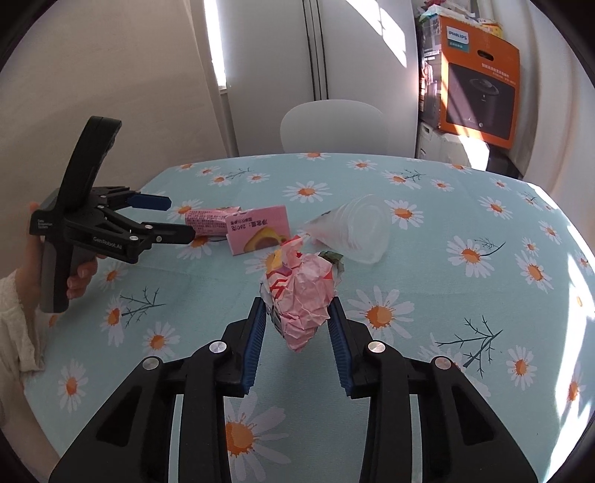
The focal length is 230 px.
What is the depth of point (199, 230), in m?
0.24
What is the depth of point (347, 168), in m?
0.36
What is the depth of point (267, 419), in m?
0.11
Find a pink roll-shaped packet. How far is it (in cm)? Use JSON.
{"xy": [207, 222], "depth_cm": 23.6}
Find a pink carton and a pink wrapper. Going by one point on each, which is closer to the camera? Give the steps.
Pink carton: pixel (257, 229), depth: about 22.0 cm
Pink wrapper: pixel (298, 284), depth: about 10.6 cm
Comparison: 10.6 < 22.0
Closer to the camera: pink wrapper
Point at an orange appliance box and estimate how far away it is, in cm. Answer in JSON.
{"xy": [459, 109], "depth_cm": 60.1}
